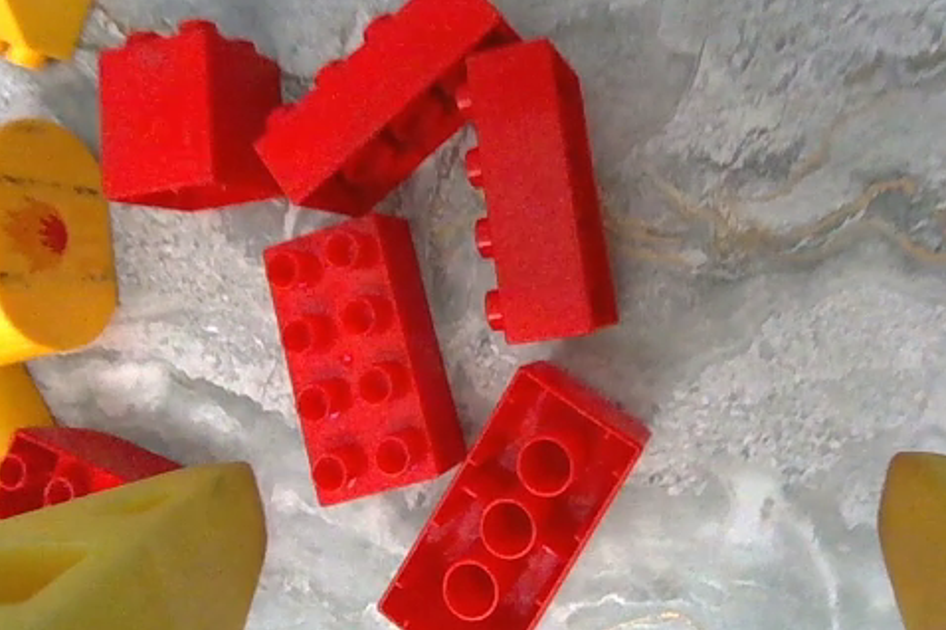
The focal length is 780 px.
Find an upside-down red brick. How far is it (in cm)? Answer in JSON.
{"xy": [513, 520], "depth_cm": 17.0}
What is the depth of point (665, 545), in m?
0.18
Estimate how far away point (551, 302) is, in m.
0.16
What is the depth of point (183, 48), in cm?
18.6
